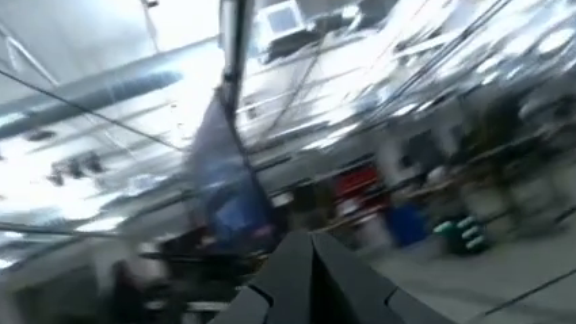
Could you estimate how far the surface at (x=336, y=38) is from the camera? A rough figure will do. Depth: 178 inches.
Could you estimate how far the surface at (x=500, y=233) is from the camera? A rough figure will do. Depth: 191 inches.
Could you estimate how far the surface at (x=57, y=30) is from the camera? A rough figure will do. Depth: 123 inches.
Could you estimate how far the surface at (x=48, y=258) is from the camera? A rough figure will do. Depth: 183 inches.
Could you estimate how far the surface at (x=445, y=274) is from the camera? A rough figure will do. Depth: 168 inches.
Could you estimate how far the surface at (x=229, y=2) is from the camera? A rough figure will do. Depth: 114 inches.
